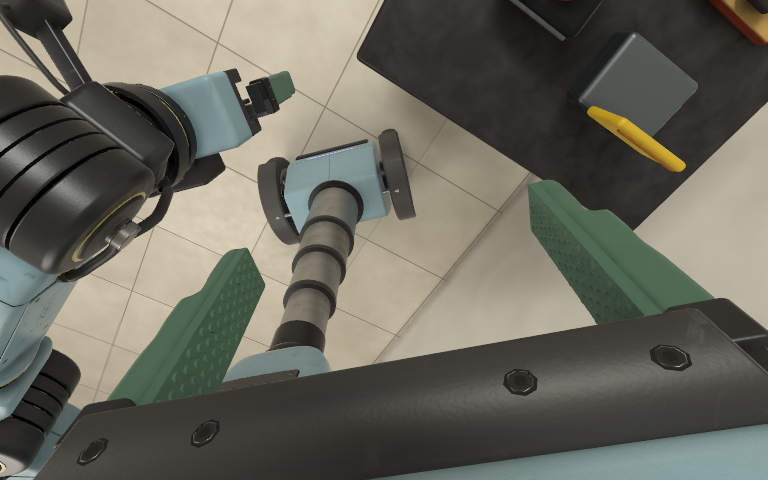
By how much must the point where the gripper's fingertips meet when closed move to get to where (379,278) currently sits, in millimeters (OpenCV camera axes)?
(-24, 198, 1820)

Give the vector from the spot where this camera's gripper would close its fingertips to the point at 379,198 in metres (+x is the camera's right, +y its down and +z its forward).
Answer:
(-0.017, -0.146, 1.203)

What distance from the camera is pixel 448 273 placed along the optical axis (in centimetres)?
195.7

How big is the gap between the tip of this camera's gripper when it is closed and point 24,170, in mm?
149

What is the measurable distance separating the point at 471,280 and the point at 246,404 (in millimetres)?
1744

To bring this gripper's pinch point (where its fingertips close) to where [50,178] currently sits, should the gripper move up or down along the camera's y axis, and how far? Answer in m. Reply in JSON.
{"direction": "up", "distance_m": 0.025}

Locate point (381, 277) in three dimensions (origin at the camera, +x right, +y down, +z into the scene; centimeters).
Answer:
(-1.3, 19.2, 197.0)

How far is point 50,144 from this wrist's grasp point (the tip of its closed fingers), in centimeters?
14.7

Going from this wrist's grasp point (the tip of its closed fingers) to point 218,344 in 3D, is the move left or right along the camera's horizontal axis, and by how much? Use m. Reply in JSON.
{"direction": "left", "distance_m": 0.054}

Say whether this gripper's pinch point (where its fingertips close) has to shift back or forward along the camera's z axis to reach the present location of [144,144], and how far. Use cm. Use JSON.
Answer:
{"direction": "forward", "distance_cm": 5.9}

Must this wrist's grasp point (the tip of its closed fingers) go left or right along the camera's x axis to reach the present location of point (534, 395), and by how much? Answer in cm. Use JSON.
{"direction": "right", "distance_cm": 2.0}

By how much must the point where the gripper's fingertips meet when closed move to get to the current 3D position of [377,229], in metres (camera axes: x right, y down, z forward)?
(-0.032, -0.049, 1.681)

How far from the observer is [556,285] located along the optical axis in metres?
1.254

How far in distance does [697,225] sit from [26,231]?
1184 mm

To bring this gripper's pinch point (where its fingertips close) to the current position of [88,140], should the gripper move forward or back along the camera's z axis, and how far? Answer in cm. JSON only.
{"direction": "forward", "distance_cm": 2.1}

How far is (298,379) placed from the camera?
68 mm

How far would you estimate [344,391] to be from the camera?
63mm

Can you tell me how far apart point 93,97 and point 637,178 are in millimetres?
789

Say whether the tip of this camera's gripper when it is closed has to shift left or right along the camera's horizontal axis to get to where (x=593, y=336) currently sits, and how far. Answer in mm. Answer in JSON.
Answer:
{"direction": "right", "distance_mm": 31}

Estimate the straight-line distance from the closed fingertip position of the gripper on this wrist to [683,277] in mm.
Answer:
95
